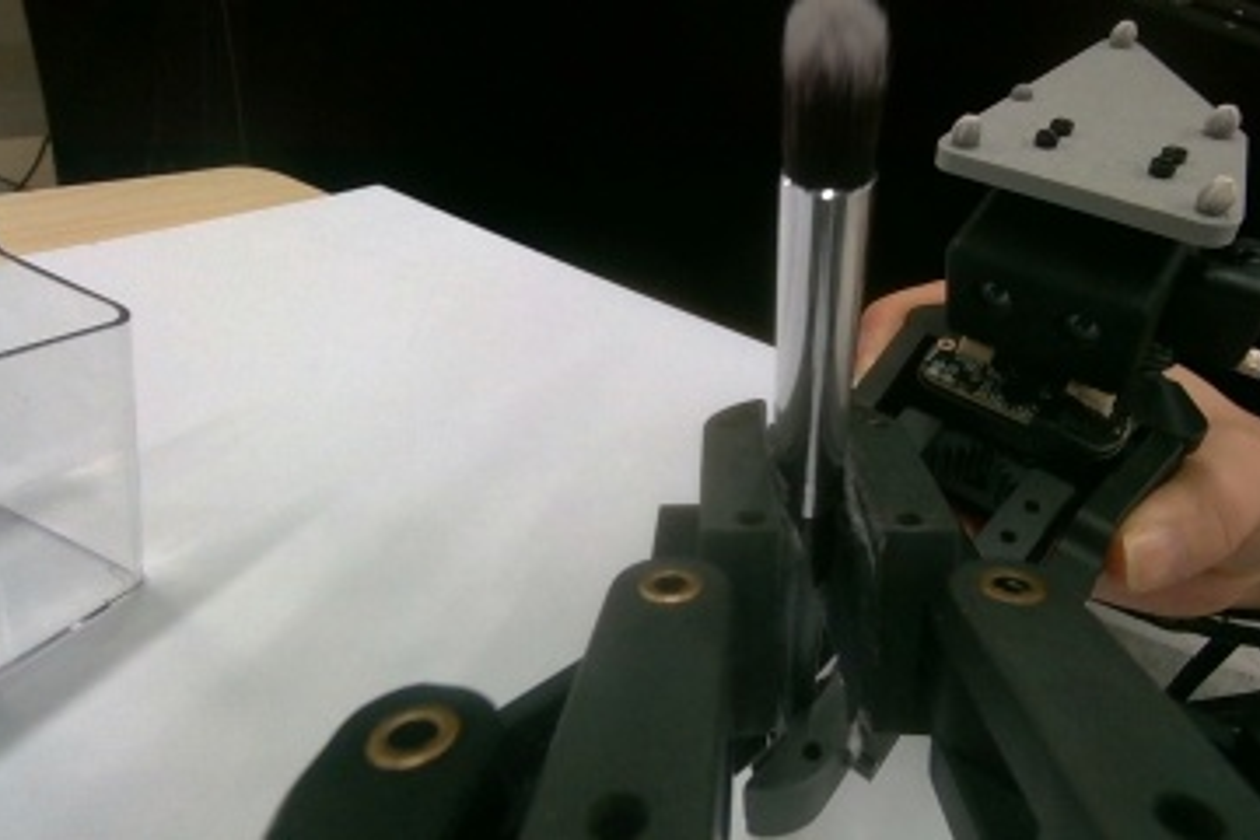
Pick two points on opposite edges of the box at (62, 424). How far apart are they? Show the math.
Real span ≈ 8.9 cm
Opposite edges: (62, 635), (63, 281)
Apparent span = √((63 - 62)² + (635 - 281)²) = 354 px
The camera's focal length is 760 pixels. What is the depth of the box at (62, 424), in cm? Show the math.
Distance = focal length × real span / apparent span = 760 × 8.9 / 354 = 19.1 cm
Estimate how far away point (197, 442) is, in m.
0.27
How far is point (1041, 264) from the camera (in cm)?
14.0
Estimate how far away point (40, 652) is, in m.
0.19
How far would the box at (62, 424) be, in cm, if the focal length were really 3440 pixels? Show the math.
Distance = focal length × real span / apparent span = 3440 × 8.9 / 354 = 86.5 cm
